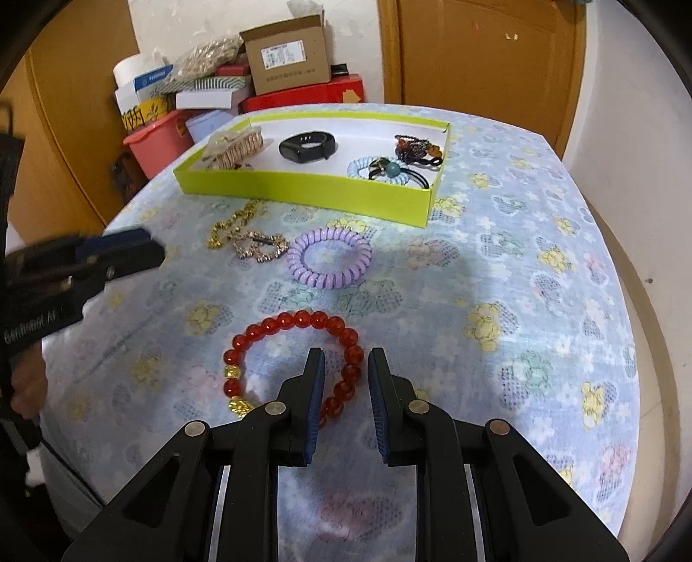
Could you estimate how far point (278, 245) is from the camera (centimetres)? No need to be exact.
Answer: 18
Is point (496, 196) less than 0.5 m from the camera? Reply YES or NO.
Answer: YES.
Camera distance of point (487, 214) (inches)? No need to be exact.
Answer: 7
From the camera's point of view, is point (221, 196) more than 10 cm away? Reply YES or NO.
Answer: YES.
